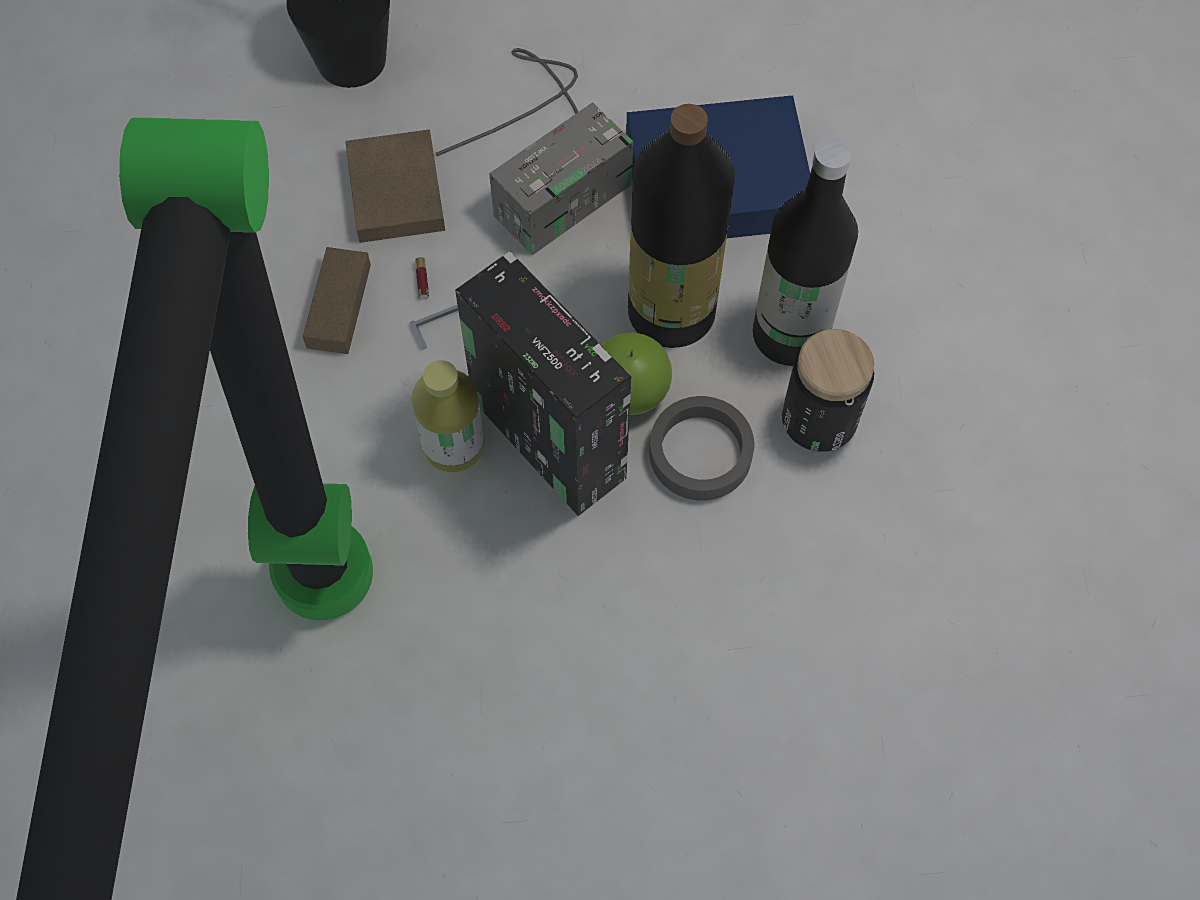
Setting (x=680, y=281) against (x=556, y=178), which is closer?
(x=680, y=281)

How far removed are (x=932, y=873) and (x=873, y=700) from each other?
0.156 m

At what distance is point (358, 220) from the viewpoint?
157.0cm

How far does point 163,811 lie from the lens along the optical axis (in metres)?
1.347

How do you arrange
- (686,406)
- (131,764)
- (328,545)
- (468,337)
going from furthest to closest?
(686,406), (468,337), (328,545), (131,764)

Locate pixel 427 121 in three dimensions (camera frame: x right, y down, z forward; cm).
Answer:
(-18.2, -34.7, 165.0)

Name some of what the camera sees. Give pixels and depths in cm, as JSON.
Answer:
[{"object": "bottle", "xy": [807, 258], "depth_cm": 135.7}]

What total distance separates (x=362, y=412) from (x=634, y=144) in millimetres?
388

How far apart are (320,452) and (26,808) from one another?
408 mm

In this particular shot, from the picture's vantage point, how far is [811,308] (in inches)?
56.22

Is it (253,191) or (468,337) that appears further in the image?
(468,337)

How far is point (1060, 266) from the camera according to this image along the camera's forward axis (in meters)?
1.579

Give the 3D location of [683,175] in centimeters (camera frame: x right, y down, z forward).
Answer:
(7.0, -22.9, 130.3)

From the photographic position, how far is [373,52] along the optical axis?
1.622m

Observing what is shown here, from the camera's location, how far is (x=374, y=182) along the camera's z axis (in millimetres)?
1589

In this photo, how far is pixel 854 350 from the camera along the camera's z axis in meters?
1.401

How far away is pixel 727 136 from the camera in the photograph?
158.8 centimetres

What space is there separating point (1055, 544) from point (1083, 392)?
16.5cm
